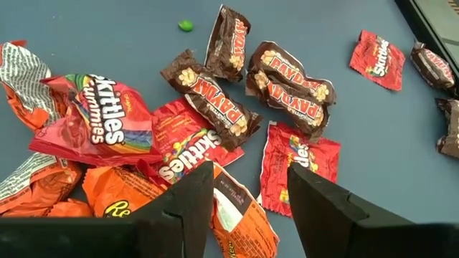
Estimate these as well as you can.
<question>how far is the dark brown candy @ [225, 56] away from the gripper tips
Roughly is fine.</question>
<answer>14 cm</answer>
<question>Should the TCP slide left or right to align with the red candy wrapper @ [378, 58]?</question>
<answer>right</answer>
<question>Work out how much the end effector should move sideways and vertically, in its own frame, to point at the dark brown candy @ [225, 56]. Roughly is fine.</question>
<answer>2 cm left / 4 cm up</answer>
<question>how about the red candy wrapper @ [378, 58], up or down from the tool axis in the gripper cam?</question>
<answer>up</answer>
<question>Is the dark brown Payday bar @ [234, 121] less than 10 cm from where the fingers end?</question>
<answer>yes</answer>
